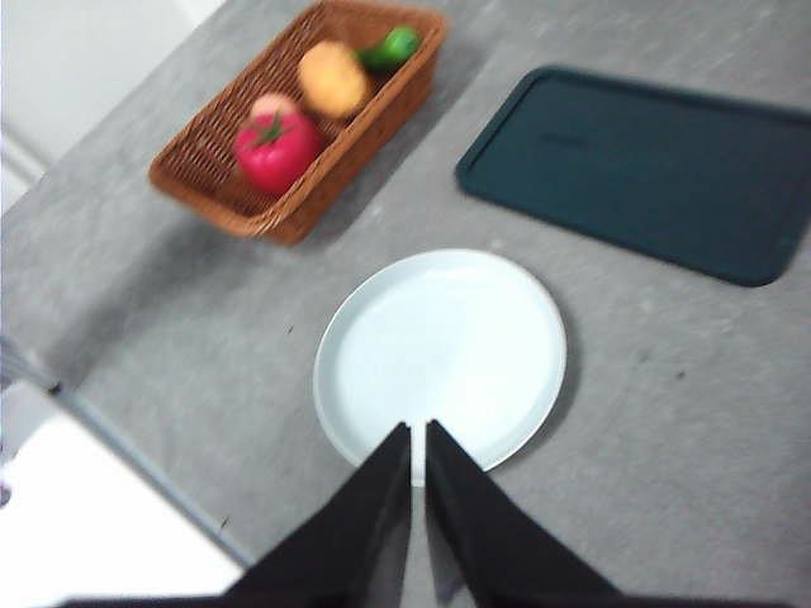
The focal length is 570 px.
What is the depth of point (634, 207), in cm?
43.6
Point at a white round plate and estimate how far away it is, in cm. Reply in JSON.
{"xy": [451, 336], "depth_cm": 42.7}
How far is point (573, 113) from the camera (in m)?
0.507
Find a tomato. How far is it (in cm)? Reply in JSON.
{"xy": [276, 146], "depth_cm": 52.3}
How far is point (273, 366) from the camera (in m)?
0.469
